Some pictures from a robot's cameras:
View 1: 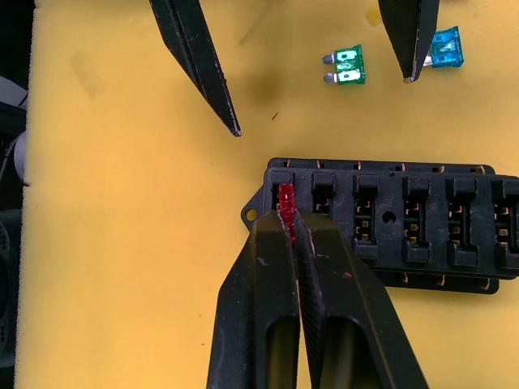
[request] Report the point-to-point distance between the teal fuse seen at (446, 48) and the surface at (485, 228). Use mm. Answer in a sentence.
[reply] A string stretched from the teal fuse seen at (446, 48) to the surface at (485, 228) would measure 85 millimetres.
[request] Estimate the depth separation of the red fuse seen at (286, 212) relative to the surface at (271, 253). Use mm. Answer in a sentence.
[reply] The distance from the camera to the red fuse seen at (286, 212) exceeds that to the surface at (271, 253) by 32 millimetres.
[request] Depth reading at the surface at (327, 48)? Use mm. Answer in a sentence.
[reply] Looking through the camera, the surface at (327, 48) is about 156 millimetres away.
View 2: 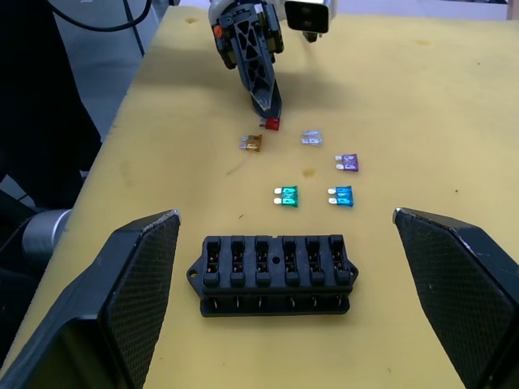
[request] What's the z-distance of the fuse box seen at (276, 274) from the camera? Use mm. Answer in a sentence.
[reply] Relative to the camera, the fuse box seen at (276, 274) sits at a depth of 188 millimetres.
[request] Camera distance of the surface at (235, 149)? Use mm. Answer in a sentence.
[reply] The surface at (235, 149) appears at a camera distance of 283 millimetres.
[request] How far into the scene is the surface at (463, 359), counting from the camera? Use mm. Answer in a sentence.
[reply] The estimated depth of the surface at (463, 359) from the camera is 70 millimetres.
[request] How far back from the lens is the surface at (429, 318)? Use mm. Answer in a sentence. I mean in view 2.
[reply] From where the picture was taken, the surface at (429, 318) is about 84 millimetres away.
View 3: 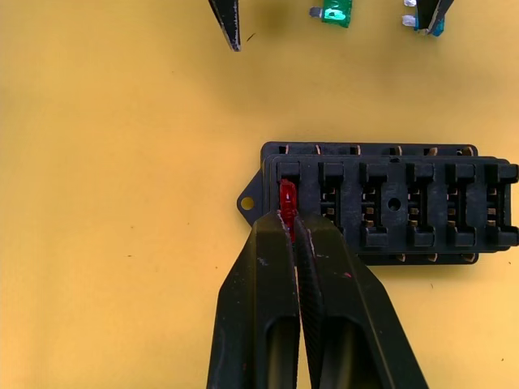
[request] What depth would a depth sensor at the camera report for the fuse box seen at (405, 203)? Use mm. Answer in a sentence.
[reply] The estimated depth of the fuse box seen at (405, 203) from the camera is 120 millimetres.
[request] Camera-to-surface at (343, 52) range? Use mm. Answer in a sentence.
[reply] From the look of it, the surface at (343, 52) is 147 millimetres from the camera.
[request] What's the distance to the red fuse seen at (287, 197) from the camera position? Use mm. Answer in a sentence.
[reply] The image puts the red fuse seen at (287, 197) at a depth of 108 millimetres.
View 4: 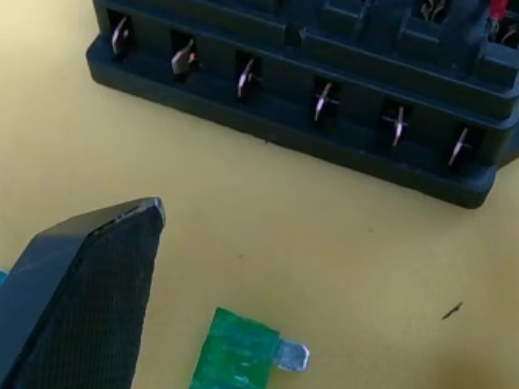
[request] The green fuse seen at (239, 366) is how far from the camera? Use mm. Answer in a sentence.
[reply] The z-distance from the camera to the green fuse seen at (239, 366) is 110 millimetres.
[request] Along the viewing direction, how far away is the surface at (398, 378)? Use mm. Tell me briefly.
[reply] The depth of the surface at (398, 378) is 111 millimetres.
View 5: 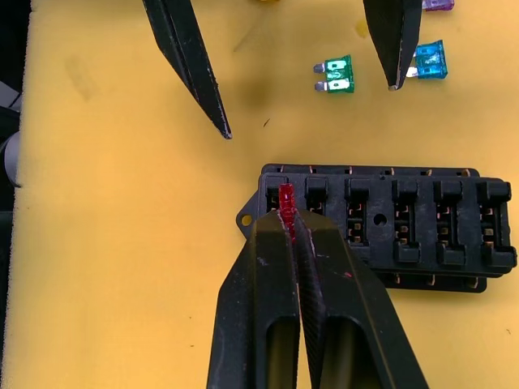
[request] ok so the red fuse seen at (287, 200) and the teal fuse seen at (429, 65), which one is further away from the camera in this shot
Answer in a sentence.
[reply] Of the red fuse seen at (287, 200) and the teal fuse seen at (429, 65), the more distant from the viewpoint is the teal fuse.
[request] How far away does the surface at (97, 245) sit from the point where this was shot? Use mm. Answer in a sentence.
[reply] From where the picture was taken, the surface at (97, 245) is about 150 millimetres away.
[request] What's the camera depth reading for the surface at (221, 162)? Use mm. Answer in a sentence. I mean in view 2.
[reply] The camera is separated from the surface at (221, 162) by 274 millimetres.
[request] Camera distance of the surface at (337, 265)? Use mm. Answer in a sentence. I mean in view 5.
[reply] Measured from the camera, the surface at (337, 265) is 68 millimetres away.
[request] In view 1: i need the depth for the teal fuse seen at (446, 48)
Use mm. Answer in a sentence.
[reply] Measured from the camera, the teal fuse seen at (446, 48) is 143 millimetres away.
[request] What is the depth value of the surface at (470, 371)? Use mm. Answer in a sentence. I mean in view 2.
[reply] The surface at (470, 371) has a depth from the camera of 68 millimetres.
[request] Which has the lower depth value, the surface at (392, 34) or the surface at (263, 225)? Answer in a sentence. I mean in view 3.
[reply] Of the surface at (392, 34) and the surface at (263, 225), the one in front from the camera's view is the surface at (263, 225).
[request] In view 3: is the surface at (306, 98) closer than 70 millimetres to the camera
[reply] No
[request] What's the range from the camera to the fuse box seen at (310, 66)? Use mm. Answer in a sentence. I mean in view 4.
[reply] The camera depth at the fuse box seen at (310, 66) is 127 millimetres.
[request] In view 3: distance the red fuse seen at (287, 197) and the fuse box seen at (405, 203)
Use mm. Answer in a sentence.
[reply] From the red fuse seen at (287, 197) to the fuse box seen at (405, 203) it is 48 millimetres.
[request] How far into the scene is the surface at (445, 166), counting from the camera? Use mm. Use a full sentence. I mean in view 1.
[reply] The distance between the camera and the surface at (445, 166) comes out to 131 millimetres.
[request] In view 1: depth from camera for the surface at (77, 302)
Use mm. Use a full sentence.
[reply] The distance between the camera and the surface at (77, 302) comes out to 147 millimetres.
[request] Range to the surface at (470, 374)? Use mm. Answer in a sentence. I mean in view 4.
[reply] The camera is separated from the surface at (470, 374) by 111 millimetres.
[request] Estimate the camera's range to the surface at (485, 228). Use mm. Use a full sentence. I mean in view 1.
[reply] The distance between the camera and the surface at (485, 228) comes out to 112 millimetres.
